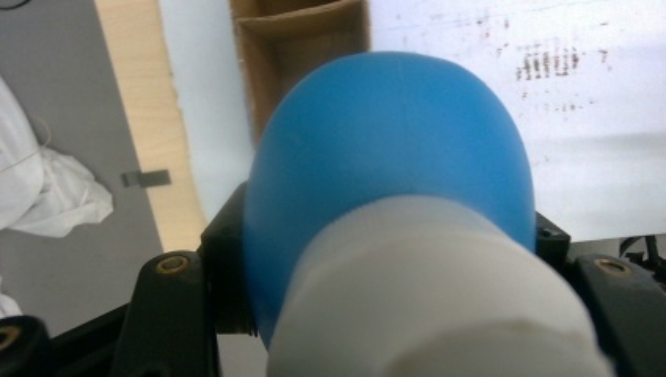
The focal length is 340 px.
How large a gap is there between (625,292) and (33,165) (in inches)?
56.03

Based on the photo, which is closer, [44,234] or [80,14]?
[80,14]

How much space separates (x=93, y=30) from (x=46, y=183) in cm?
50.9

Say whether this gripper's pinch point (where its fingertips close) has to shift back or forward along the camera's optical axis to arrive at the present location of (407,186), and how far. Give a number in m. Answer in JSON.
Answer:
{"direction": "back", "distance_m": 0.037}

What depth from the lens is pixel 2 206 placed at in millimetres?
1074

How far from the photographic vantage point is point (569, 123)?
1.389 ft

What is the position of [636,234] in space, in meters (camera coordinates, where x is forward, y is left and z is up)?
(0.462, -0.414, -0.063)

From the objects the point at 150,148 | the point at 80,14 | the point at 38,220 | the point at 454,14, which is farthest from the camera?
the point at 38,220

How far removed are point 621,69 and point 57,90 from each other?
1406mm

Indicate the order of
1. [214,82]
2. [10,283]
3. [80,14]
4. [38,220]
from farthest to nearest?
[10,283]
[38,220]
[80,14]
[214,82]

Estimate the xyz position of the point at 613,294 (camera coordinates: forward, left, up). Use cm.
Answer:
(7.0, -5.8, -2.2)

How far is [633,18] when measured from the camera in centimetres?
39.1

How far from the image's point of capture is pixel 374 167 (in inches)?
3.07

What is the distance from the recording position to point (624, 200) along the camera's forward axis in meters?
0.45

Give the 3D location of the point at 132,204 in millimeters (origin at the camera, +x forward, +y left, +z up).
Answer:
(1170, 692, -55)

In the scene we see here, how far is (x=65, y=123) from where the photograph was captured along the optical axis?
110.1 cm

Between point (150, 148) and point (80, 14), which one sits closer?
point (150, 148)

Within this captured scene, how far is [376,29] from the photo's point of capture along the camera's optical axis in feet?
1.31

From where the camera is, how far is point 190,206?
18.64 inches

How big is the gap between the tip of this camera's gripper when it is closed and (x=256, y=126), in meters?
0.19

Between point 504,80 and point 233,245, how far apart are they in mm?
424

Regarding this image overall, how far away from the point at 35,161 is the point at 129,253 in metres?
0.41

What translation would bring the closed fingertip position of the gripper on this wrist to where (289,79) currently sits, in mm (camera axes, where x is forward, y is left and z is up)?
(299, 62, 140)

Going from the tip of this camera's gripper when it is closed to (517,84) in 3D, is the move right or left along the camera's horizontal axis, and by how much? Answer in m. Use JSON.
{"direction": "right", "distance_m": 0.214}

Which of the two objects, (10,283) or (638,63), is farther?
(10,283)

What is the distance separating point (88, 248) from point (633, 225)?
150.0 cm

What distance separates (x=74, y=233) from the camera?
1.20m
